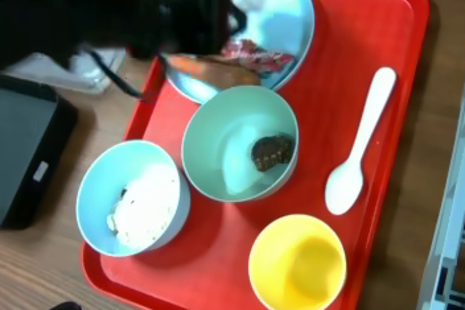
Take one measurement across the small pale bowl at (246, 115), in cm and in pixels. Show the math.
True size ≈ 11.4 cm
Opposite edges: (240, 87), (240, 201)
Size in the image = 201 - 87 = 114 px
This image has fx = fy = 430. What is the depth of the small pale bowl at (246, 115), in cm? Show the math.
Distance = focal length × true size / size in the image = 430 × 11.4 / 114 = 43.0 cm
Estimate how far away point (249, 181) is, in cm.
44.5
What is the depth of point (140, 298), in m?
0.438
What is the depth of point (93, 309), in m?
0.453
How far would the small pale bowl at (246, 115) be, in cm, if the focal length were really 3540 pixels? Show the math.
Distance = focal length × true size / size in the image = 3540 × 11.4 / 114 = 354.0 cm
